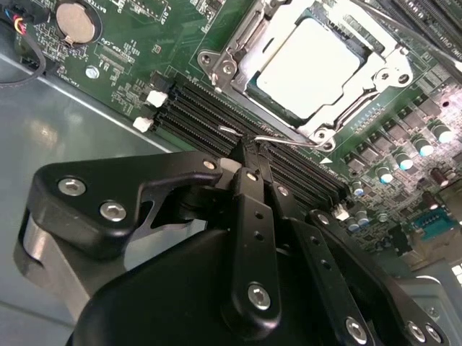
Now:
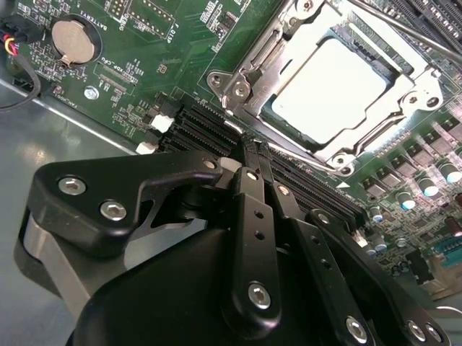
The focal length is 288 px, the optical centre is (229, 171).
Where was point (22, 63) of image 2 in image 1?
[29, 42]
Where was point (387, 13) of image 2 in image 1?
out of view
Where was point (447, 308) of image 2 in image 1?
[425, 277]
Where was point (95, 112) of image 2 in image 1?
[96, 91]
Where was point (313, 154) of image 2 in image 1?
[296, 129]
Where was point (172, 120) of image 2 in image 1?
[165, 95]
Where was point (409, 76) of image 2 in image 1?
[381, 54]
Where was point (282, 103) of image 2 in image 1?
[266, 79]
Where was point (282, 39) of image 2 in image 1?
[264, 19]
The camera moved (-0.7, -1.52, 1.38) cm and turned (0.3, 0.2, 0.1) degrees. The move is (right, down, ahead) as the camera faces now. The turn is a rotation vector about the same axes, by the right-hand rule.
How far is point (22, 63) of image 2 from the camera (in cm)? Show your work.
In image 1: (29, 42)
Lens distortion: small
Without the rotation = (29, 42) rotated by (-0.3, -0.2, -0.1) degrees = (28, 44)
Shift in y = 44 - 63 = -19 px
Pixels from centre = 44 - 171 = -127 px
Depth = (focal length * move down - pixels from centre * move ahead) / shift = (288 * (-1.52) - (-127) * 1.38) / (-19) = (-437.76 - (-175.26)) / (-19) = -262.5 / (-19) = 13.8 cm
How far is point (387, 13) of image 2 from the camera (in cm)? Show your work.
In image 1: out of view, so can't triangulate
Depth by eye ≈ 12.0 cm
